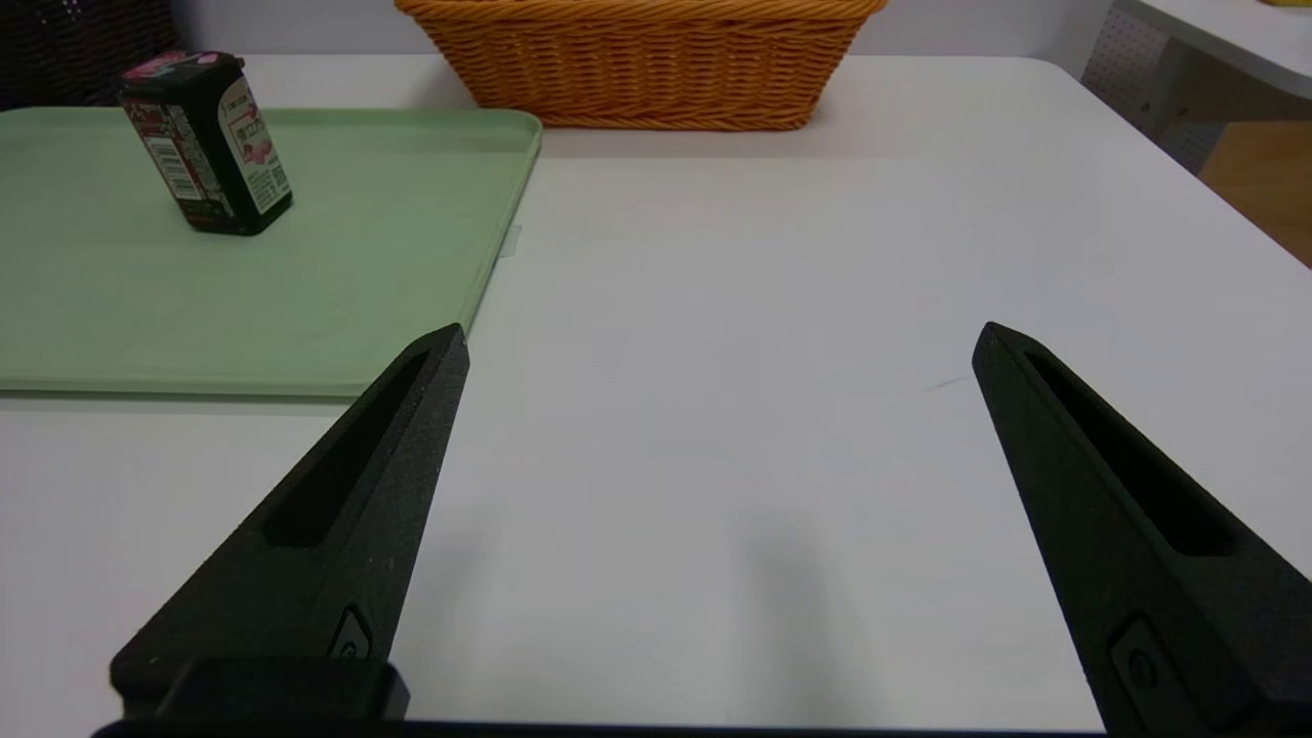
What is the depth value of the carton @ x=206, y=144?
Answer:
31.5 centimetres
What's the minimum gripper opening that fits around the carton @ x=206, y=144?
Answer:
5.5 centimetres
